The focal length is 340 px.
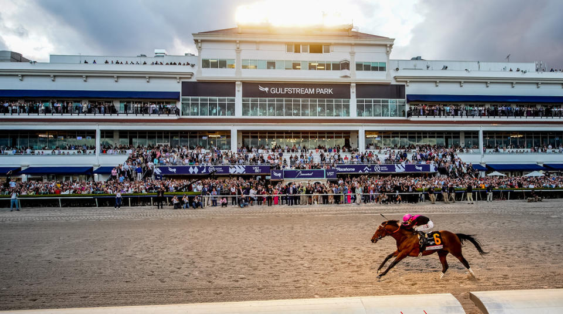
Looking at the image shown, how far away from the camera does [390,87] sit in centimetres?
4041

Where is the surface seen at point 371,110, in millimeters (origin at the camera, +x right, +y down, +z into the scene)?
(10489, -5466, 39875)

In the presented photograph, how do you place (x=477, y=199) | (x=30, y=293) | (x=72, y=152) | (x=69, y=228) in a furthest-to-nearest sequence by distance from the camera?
1. (x=72, y=152)
2. (x=477, y=199)
3. (x=69, y=228)
4. (x=30, y=293)

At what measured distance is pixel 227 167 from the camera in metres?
30.3

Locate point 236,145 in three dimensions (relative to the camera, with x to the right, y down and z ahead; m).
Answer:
(-4.86, -1.25, 36.59)

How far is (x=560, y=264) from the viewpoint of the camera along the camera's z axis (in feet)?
28.7

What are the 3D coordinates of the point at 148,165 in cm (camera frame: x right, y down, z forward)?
(-1168, 77, 2997)

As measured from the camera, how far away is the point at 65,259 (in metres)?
9.77

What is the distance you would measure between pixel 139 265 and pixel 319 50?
35.4 metres

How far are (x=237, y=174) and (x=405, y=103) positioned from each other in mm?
22431

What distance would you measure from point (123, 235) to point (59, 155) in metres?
26.6

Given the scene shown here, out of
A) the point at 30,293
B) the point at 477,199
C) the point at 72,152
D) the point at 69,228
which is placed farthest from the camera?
the point at 72,152

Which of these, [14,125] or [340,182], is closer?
[340,182]

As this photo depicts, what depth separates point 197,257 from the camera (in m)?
9.74

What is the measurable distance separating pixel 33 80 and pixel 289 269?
41089 millimetres

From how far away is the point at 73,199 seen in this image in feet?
76.6

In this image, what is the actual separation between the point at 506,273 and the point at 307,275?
4.71m

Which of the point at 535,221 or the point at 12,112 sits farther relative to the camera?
the point at 12,112

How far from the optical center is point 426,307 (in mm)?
2746

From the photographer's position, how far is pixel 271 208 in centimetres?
2227

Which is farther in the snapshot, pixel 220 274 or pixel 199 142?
pixel 199 142

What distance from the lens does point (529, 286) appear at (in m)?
7.18

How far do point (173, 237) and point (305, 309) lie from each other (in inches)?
429
